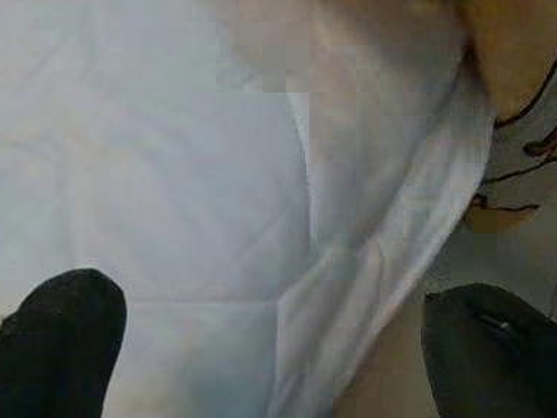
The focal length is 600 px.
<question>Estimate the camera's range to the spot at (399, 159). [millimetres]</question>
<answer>368 millimetres</answer>
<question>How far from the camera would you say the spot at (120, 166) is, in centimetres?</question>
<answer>27.2 centimetres</answer>
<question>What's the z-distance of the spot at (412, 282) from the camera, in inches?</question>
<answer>15.2 inches</answer>
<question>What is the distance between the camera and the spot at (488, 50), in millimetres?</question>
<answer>417 millimetres</answer>
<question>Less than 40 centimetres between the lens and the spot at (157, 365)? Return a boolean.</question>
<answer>true</answer>
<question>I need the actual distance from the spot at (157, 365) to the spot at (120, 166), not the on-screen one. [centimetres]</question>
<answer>9.3 centimetres</answer>
